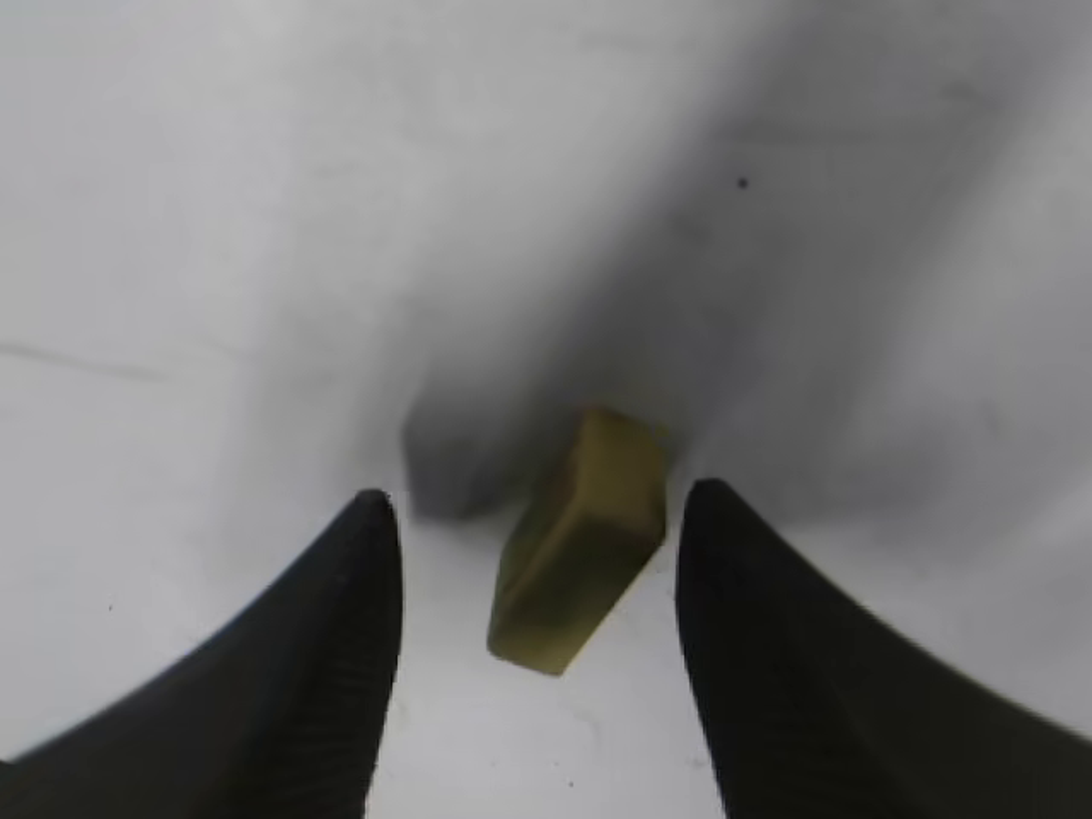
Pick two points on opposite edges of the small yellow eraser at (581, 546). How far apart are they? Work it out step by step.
True size ≈ 3.9 cm
Edge pixels: (513, 661), (651, 428)
Size in the image = √((651 − 513)² + (661 − 428)²) = 271 px
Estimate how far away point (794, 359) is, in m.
0.113
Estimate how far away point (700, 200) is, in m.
0.102
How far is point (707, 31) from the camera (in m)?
0.091
